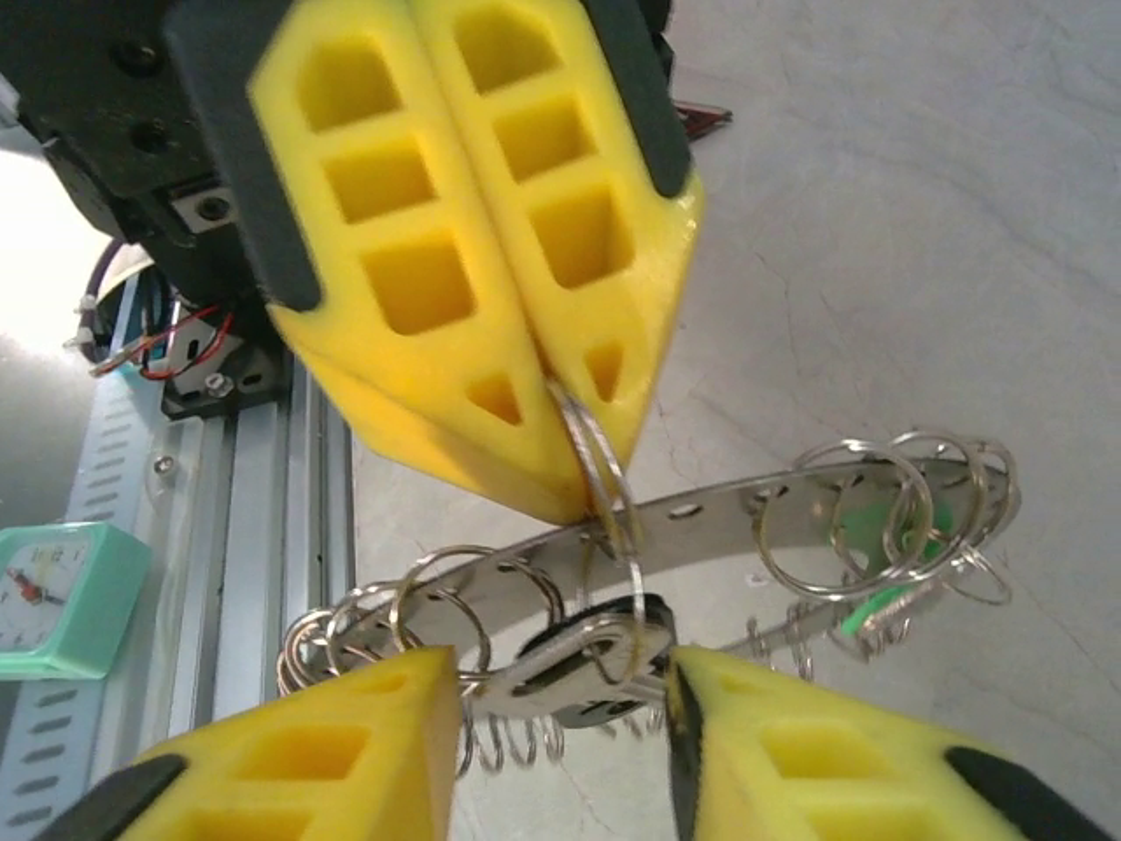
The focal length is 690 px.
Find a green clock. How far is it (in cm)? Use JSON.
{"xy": [72, 579], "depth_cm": 28.5}
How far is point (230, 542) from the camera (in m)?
0.321
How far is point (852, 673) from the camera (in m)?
0.246
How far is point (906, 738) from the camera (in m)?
0.066
